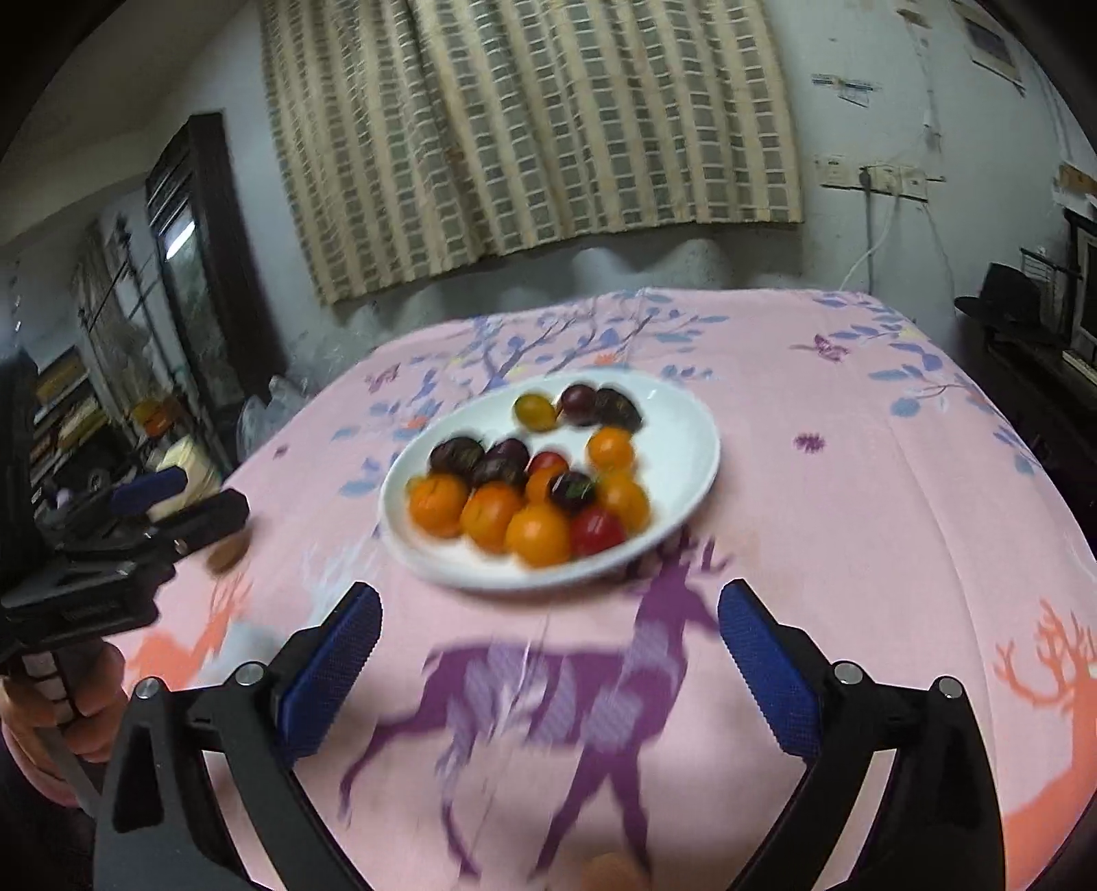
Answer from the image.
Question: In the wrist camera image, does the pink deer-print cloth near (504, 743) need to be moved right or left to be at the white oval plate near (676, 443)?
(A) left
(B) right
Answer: (B)

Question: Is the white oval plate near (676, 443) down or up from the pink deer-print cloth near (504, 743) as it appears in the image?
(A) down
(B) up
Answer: (B)

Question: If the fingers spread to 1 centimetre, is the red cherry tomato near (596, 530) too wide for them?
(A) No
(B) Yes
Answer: (B)

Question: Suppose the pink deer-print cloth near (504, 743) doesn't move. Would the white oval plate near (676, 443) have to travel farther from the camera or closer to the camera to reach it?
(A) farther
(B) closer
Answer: (B)

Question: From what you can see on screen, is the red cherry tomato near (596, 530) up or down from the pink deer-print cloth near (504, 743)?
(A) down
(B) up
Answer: (B)

